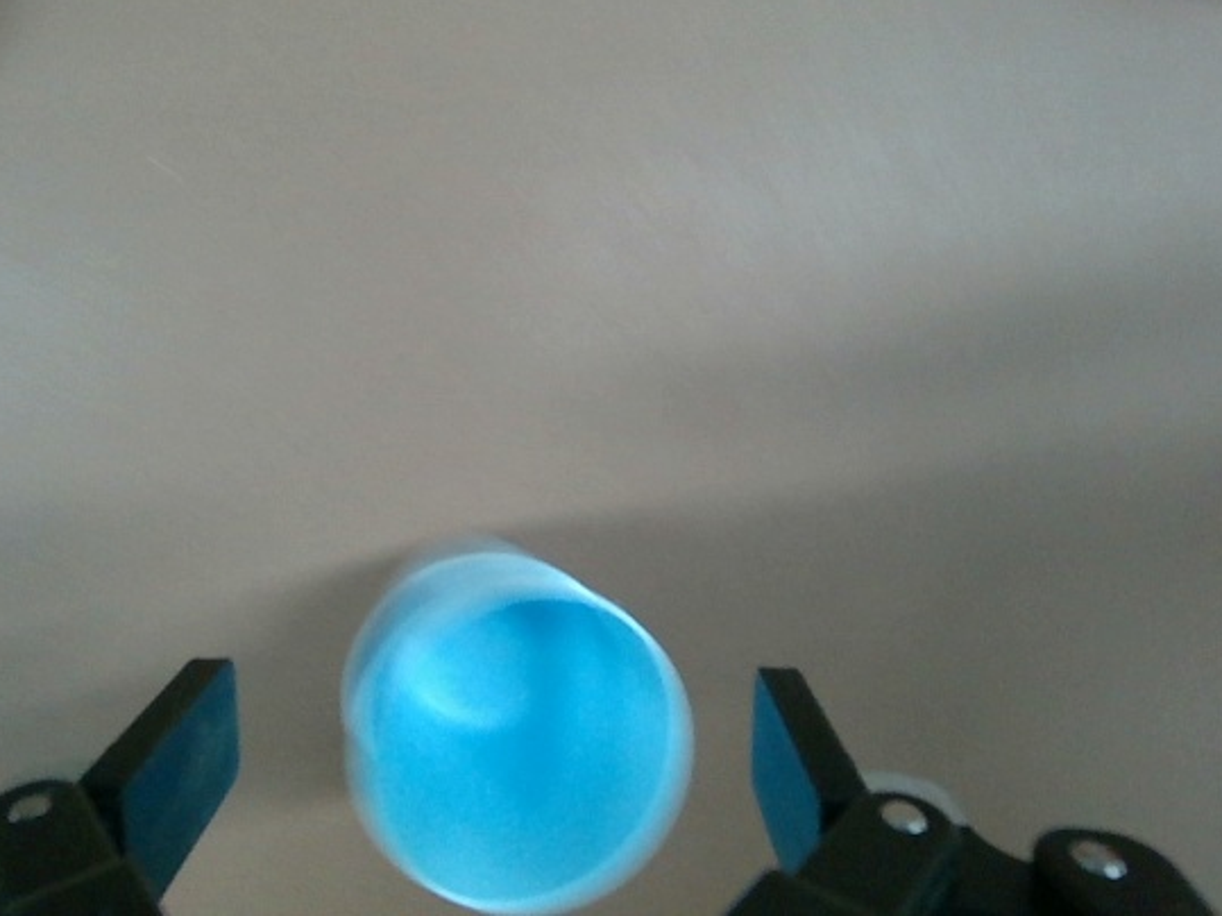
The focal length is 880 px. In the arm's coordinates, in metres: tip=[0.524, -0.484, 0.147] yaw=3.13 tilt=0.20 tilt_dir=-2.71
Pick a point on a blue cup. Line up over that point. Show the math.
Blue cup: at (515, 717)
Spot straight below the gripper: (447, 556)
Gap right in the picture ≈ 0.022 m
Gap up in the picture ≈ -0.056 m
Picture right, in the arm's axes = (cos(yaw), sin(yaw)) = (cos(3.13), sin(3.13)) = (-1.000, 0.012)
Picture up, in the arm's axes = (-sin(yaw), cos(yaw)) = (-0.012, -1.000)
Move = gap right × picture right + gap up × picture up = 0.022 × (-1.000, 0.012) + (-0.056) × (-0.012, -1.000) = (-0.021, 0.056) m
Goal = tip + move = (0.524, -0.484) + (-0.021, 0.056) = (0.503, -0.428) m
Length of the move = √((-0.021)² + 0.056²) = 0.060 m
Lined up already (within 0.02 m)? 0.060 ≥ 0.02, so no
